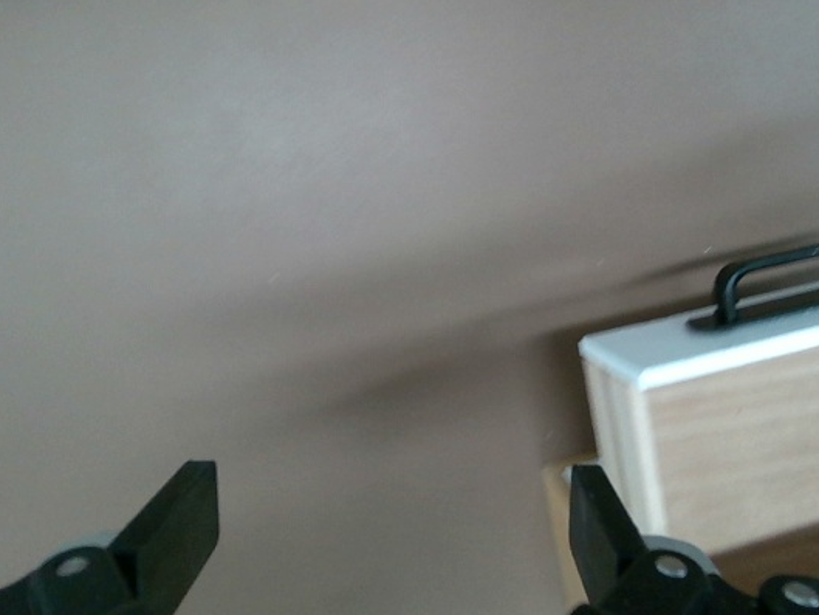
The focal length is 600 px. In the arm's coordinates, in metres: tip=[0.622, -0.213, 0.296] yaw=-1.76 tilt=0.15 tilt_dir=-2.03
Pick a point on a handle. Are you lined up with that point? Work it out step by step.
Handle: at (726, 298)
Going straight down, the gripper lands at: (364, 282)
Gap right in the image ≈ 0.209 m
Gap up in the image ≈ 0.006 m (as if seen from straight overhead; perspective puts the point's pixel below the landing spot)
Image right, in the arm's axes = (cos(yaw), sin(yaw)) = (cos(-1.76), sin(-1.76)) = (-0.188, -0.982)
Image up, in the arm's axes = (-sin(yaw), cos(yaw)) = (0.982, -0.188)
Move = gap right × image right + gap up × image up = 0.209 × (-0.188, -0.982) + 0.006 × (0.982, -0.188) = (-0.033, -0.206) m
Goal = tip + move = (0.622, -0.213) + (-0.033, -0.206) = (0.589, -0.419) m
Distance to move = √((-0.033)² + (-0.206)²) = 0.209 m
Lined up (within 0.02 m)? 0.209 ≥ 0.02, so no
